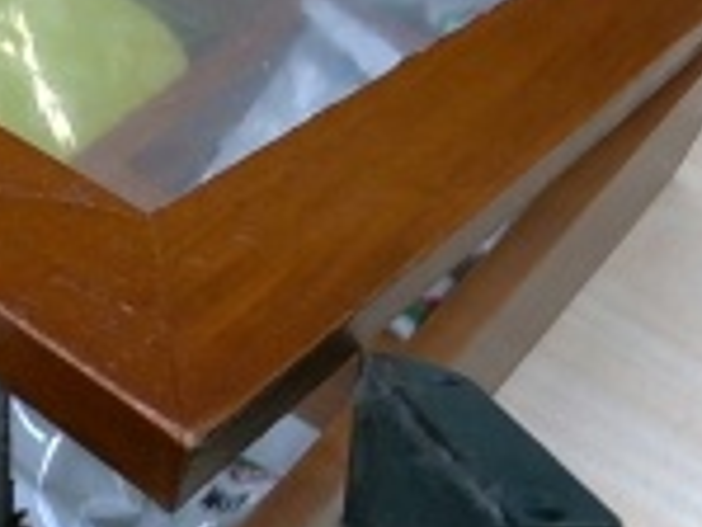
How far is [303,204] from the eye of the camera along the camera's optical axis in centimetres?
11.8

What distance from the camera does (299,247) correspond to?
0.355 ft

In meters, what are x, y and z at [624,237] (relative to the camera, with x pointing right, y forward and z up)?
(0.057, 0.246, 0.005)

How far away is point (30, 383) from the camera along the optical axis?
0.09 m

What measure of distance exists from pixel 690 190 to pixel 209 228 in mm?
182

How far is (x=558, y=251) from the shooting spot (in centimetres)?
18.1

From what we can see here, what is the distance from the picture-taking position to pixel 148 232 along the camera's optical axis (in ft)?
0.34

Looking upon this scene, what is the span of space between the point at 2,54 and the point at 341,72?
6.4cm

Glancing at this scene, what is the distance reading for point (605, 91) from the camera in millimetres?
167

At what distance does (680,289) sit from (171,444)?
18.1 cm

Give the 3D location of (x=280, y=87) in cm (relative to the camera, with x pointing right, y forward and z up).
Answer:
(-1.3, 18.8, 3.1)

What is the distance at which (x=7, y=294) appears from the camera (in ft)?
0.30

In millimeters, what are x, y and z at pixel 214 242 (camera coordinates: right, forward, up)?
(-14, 106, 2)

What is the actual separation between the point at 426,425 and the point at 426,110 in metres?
0.08

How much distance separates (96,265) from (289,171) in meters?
0.03

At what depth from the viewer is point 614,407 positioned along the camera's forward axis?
21.9 cm

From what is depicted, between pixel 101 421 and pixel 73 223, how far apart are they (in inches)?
1.01

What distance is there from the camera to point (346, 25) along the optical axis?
0.662ft
